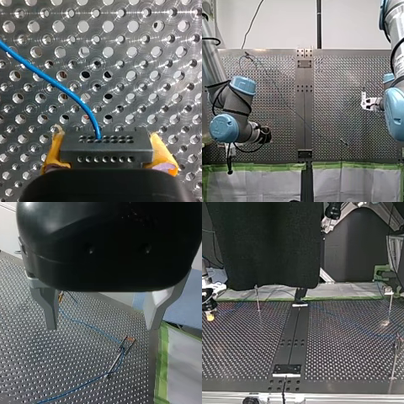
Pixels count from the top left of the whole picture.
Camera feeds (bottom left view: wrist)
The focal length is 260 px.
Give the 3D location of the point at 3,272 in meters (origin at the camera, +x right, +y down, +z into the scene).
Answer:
(-0.388, -0.123, 1.003)

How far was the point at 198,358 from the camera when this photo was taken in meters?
1.054

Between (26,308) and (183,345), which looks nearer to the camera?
(26,308)

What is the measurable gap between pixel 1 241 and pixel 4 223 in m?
0.122

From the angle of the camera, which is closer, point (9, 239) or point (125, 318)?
point (125, 318)

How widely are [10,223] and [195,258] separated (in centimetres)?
114.4

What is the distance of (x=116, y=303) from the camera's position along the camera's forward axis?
114.3 cm

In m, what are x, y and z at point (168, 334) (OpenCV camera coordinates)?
(0.281, 0.134, 1.098)

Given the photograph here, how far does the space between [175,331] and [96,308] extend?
14.67 inches

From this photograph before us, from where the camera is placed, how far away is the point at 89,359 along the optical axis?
79.9 centimetres

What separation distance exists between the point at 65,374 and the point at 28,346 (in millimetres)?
141

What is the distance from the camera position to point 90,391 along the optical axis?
703mm

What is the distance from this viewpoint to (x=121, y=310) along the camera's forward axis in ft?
3.654

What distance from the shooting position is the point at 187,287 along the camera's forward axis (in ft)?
4.522

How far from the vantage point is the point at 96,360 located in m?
0.805

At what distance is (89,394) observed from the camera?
2.269 feet

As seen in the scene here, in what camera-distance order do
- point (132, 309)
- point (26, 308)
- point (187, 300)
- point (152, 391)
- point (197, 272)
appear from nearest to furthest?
point (152, 391)
point (26, 308)
point (132, 309)
point (187, 300)
point (197, 272)

